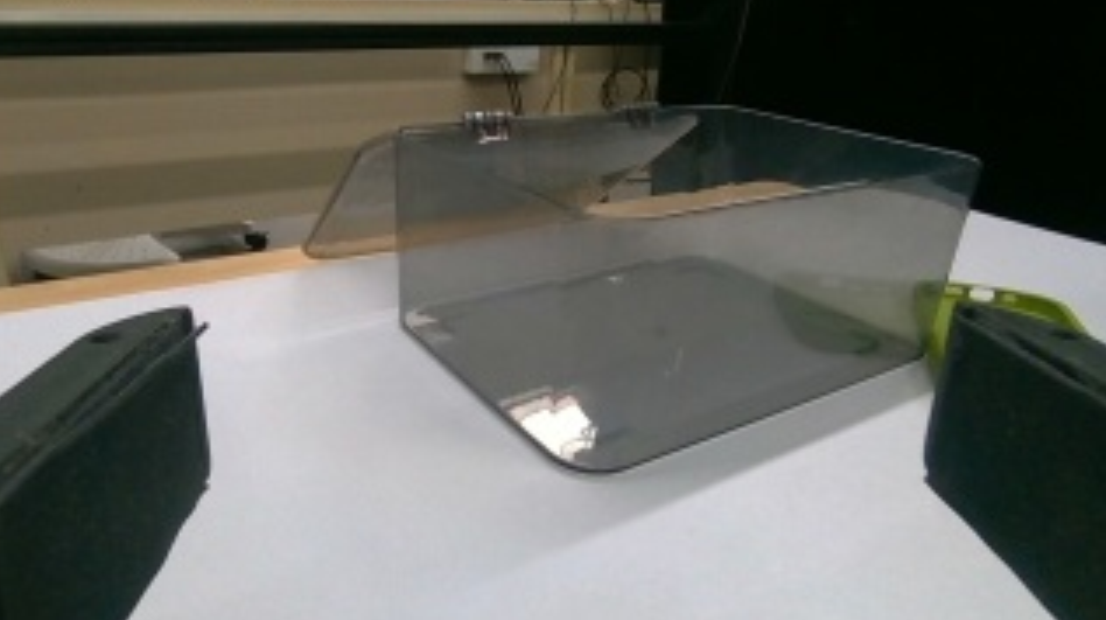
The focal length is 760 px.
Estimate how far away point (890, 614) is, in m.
0.218
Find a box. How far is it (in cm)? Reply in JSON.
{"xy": [670, 278], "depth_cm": 25.1}
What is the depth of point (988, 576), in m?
0.235
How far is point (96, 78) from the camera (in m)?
1.281
